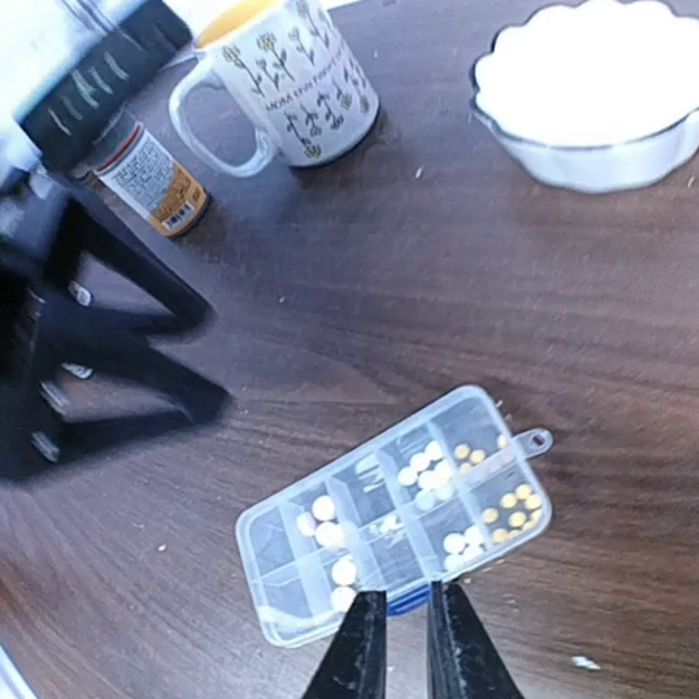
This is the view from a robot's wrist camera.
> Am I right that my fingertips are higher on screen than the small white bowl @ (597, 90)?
No.
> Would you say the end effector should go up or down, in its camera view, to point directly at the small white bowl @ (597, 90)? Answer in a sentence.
To point straight at the small white bowl @ (597, 90), the robot's hand shifts in its camera picture up.
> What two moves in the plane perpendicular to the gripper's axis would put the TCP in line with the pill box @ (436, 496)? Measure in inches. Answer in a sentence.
Move the gripper 0.6 inches to the right and 2.3 inches down.
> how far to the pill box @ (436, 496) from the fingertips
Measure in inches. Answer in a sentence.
The distance separating the pill box @ (436, 496) from the fingertips is 4.5 inches.
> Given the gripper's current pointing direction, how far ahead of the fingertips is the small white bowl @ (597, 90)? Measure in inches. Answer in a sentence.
Moving straight along its axis, the tool tip reaches the level of the small white bowl @ (597, 90) after 8.9 inches.
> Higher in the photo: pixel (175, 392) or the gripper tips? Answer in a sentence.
In the photo, pixel (175, 392) appears higher than the gripper tips.
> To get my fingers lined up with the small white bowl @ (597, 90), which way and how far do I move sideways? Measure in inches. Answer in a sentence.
The sideways correction needed to align the end effector with the small white bowl @ (597, 90) is 4.3 inches to the right.
